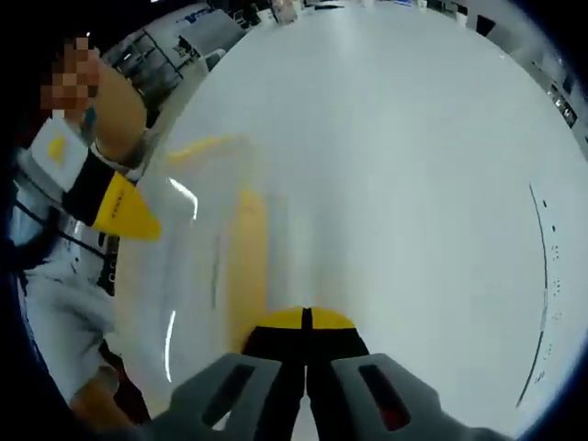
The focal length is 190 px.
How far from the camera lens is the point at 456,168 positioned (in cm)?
13.7

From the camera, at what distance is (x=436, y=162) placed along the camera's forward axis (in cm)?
14.5

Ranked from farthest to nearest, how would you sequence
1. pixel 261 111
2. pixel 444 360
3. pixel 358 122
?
1. pixel 261 111
2. pixel 358 122
3. pixel 444 360

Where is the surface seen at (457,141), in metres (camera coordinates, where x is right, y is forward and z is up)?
(0.161, 0.142, 0.086)

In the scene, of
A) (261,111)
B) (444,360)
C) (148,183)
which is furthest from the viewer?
(148,183)

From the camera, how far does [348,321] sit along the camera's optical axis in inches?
3.48

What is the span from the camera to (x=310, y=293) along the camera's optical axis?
0.474 feet

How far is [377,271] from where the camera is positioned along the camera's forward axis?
0.446ft

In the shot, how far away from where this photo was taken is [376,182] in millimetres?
156

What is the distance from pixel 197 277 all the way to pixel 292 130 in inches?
7.64

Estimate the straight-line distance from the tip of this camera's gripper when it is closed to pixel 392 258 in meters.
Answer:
0.06

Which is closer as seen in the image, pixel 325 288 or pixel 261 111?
pixel 325 288

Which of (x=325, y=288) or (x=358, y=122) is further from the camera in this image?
(x=358, y=122)

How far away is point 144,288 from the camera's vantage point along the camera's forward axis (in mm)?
197

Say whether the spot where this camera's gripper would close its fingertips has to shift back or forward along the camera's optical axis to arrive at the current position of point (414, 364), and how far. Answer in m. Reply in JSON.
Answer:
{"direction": "back", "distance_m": 0.024}

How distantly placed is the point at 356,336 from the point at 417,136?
185 mm

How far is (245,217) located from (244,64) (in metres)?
0.39

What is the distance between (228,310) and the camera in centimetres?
16.4

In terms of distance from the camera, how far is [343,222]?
6.06 inches

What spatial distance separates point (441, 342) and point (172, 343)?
11.18 inches

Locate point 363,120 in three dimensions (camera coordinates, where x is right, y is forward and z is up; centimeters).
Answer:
(6.2, 17.9, 10.9)

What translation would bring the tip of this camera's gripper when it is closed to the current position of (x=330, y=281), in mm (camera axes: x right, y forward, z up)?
(8, 16, 11)

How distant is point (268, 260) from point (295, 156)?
0.10 metres

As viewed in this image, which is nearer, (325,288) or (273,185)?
(325,288)

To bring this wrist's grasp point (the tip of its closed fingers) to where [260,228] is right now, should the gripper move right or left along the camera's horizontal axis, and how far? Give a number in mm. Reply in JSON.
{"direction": "left", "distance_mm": 52}

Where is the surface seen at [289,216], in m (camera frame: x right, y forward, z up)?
(-0.013, 0.169, 0.006)

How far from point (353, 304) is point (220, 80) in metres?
0.48
